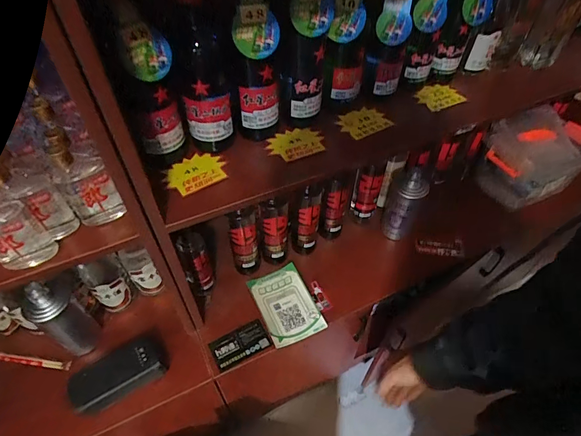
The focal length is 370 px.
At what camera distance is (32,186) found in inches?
18.17

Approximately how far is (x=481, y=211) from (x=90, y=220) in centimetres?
93.8

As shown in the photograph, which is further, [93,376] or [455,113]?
[455,113]

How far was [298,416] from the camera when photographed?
3.963ft

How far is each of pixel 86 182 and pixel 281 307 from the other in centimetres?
48.2

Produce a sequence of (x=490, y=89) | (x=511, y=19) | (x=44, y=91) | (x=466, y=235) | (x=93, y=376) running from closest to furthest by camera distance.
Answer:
(x=44, y=91)
(x=93, y=376)
(x=511, y=19)
(x=490, y=89)
(x=466, y=235)

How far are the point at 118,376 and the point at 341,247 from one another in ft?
1.810

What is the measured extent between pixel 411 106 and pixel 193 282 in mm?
571

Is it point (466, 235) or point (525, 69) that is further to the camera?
point (466, 235)

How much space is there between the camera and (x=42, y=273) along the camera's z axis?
1.595 ft

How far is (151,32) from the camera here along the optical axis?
1.531 ft

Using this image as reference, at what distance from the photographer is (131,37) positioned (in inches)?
17.88

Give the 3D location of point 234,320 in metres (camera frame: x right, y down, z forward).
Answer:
(-0.120, 0.221, 0.798)

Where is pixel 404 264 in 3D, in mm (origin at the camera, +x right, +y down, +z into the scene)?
(291, 119, 947)

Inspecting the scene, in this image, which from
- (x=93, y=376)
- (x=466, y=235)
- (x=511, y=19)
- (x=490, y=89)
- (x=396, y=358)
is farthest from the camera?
(x=466, y=235)

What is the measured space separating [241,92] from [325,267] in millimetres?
499

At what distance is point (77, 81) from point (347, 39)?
0.400 metres

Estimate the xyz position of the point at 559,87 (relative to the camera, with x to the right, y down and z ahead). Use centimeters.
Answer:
(65.6, -31.8, 90.7)

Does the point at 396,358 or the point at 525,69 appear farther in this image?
the point at 525,69

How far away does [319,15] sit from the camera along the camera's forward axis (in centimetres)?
51.3

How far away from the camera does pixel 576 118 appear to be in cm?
98.4

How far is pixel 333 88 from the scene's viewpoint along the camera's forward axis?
0.663 meters

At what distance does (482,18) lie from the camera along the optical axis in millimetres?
685
